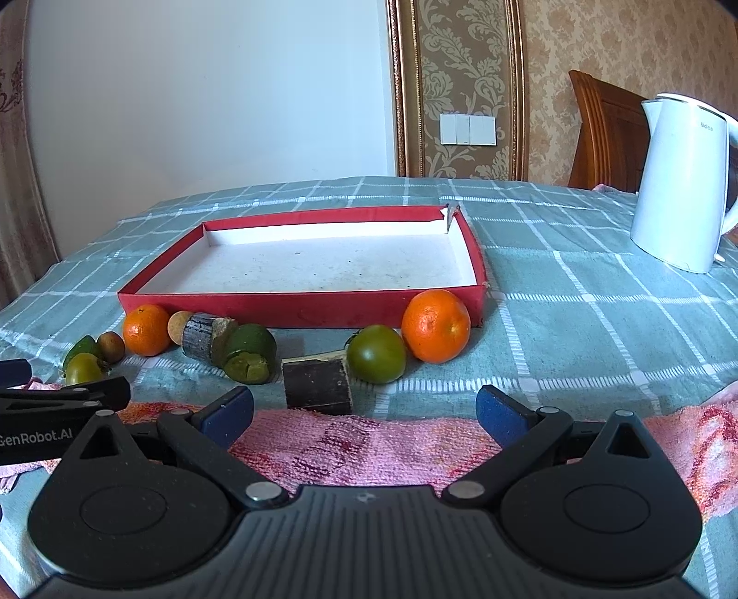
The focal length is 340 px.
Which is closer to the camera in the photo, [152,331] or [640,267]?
[152,331]

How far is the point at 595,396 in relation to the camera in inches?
6.93

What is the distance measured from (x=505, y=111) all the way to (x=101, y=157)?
49.86 inches

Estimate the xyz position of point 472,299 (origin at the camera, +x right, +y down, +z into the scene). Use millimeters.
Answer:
(73, -6, 230)

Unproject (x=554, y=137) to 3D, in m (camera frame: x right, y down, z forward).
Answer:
(0.634, -0.574, 0.933)

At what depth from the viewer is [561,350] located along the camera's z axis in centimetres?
21.7

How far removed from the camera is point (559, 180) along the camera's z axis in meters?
1.012

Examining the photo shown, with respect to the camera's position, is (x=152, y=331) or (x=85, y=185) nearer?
(x=152, y=331)

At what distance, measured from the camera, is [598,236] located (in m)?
0.399

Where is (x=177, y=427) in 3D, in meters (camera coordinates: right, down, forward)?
(-0.048, 0.031, 0.075)

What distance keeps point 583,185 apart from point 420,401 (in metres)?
1.107

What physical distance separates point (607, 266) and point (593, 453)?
35.2 centimetres

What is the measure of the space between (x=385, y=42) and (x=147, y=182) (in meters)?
0.816

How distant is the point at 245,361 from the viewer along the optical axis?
0.646ft

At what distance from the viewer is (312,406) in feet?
0.552

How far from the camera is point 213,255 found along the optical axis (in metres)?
0.392

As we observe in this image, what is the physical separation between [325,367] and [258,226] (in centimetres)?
29.4

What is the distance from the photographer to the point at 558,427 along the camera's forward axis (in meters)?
0.075

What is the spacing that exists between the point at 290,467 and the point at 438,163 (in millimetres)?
924

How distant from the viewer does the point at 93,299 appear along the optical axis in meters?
0.332

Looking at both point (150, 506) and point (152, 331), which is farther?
point (152, 331)

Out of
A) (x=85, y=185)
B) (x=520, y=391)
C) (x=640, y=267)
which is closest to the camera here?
(x=520, y=391)

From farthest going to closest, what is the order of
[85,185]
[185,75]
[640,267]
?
[85,185]
[185,75]
[640,267]
